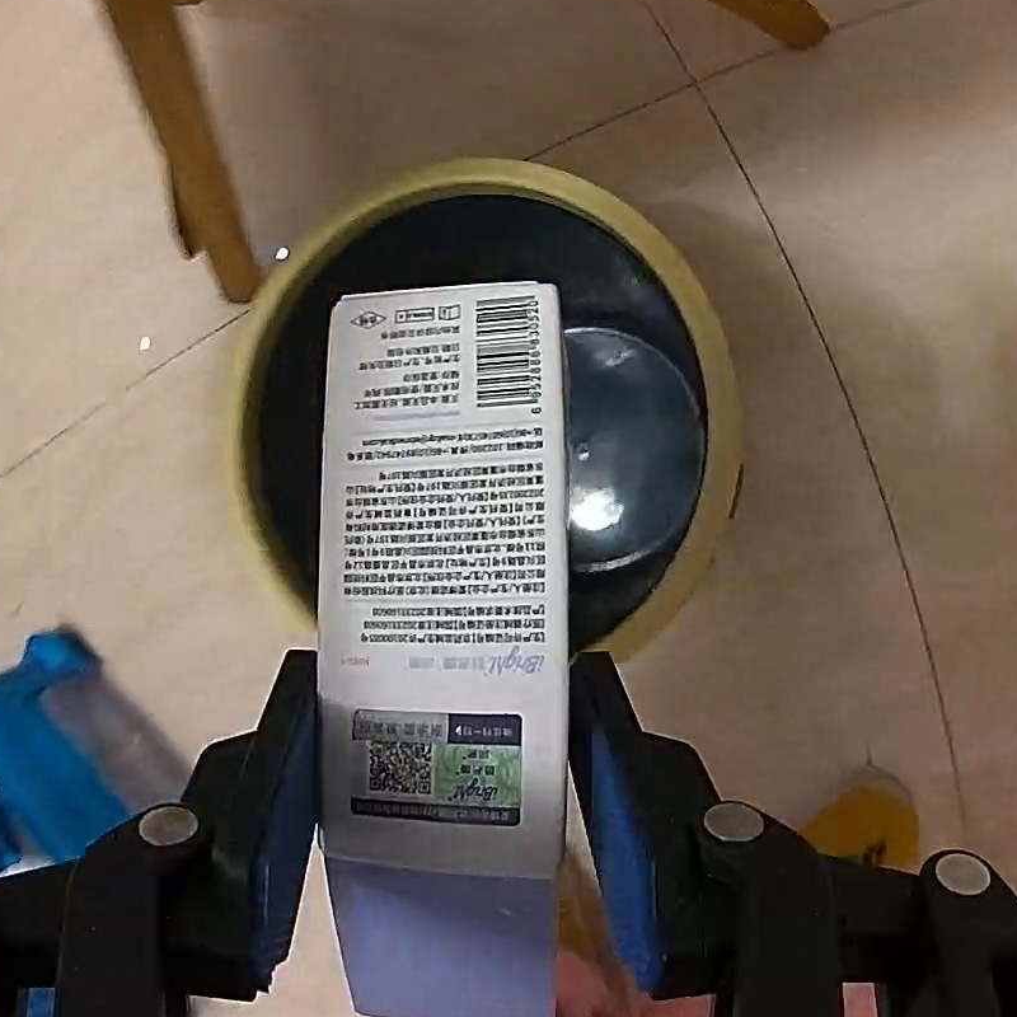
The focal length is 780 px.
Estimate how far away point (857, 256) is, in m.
0.489
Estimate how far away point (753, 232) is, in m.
0.518
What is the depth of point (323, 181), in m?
0.650
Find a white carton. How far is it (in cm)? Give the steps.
Pixel: (441, 532)
Edge pixels: (315, 662), (570, 657)
Size in pixels = sqrt((570 - 315)^2 + (662 - 657)^2) = 255 px
Real size ≈ 3.6 cm
Distance = focal length * real size / size in pixels = 780 * 3.6 / 255 = 11.0 cm
